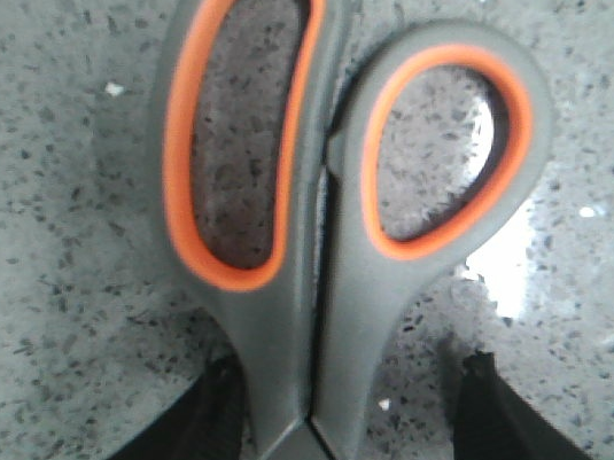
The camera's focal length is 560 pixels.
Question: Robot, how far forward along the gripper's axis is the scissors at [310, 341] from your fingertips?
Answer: Close to 0.9 cm.

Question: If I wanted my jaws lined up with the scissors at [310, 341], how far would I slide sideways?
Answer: My estimate is 0.9 cm to the left.

